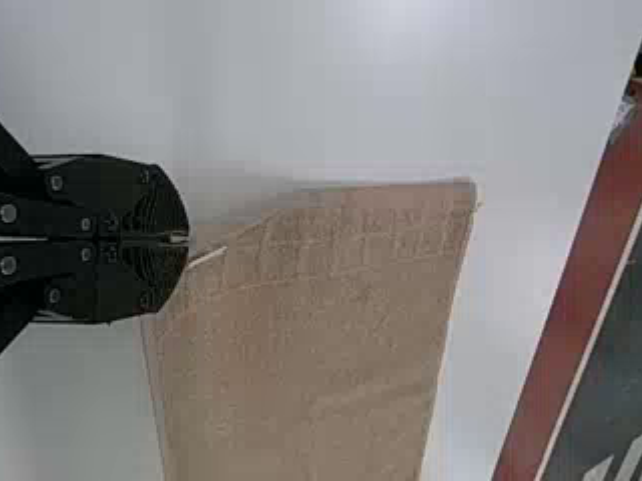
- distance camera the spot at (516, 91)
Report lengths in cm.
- about 40.4 cm
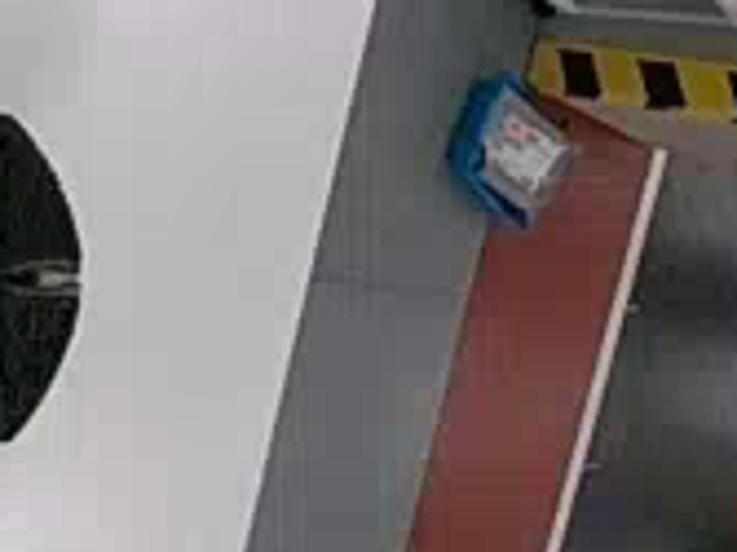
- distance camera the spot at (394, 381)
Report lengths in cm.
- about 202.7 cm
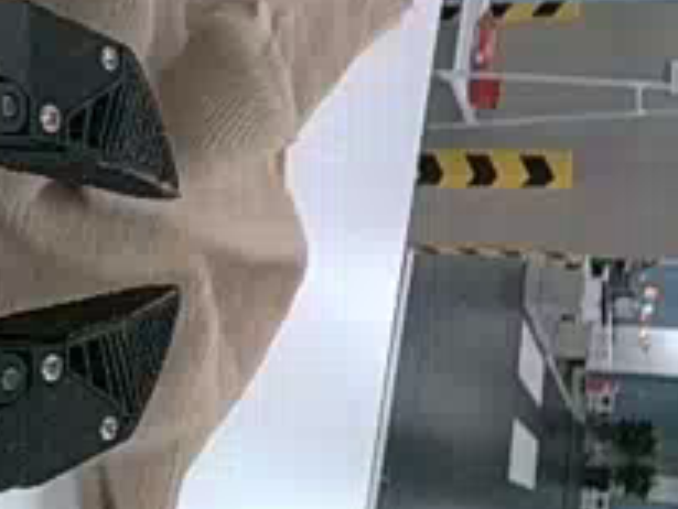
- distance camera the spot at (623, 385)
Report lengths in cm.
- about 1416.6 cm
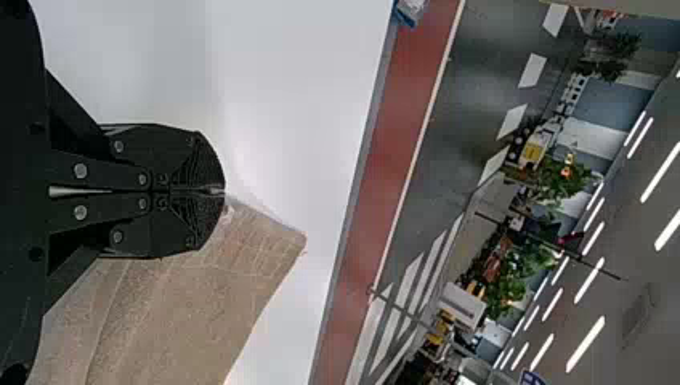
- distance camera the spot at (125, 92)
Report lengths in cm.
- about 25.0 cm
